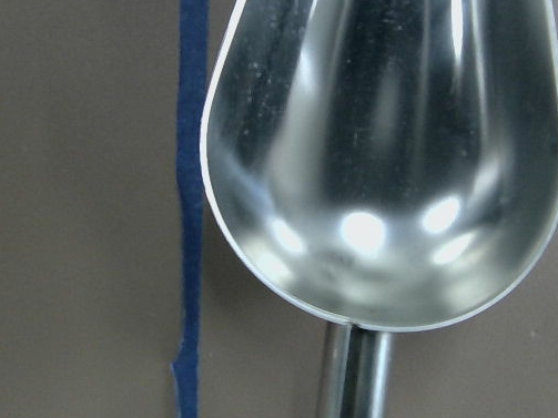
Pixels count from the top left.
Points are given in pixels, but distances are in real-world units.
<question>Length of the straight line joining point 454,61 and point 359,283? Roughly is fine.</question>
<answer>It comes to 8 centimeters.</answer>
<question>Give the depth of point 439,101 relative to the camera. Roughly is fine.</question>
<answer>Roughly 16 centimeters.</answer>
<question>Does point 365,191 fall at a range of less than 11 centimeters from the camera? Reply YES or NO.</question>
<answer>NO.</answer>
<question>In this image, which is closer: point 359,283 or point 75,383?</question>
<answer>Point 359,283 sits closer.</answer>
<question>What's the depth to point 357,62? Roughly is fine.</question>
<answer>Maybe 16 centimeters.</answer>
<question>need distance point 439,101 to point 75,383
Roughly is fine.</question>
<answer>approx 16 centimeters</answer>
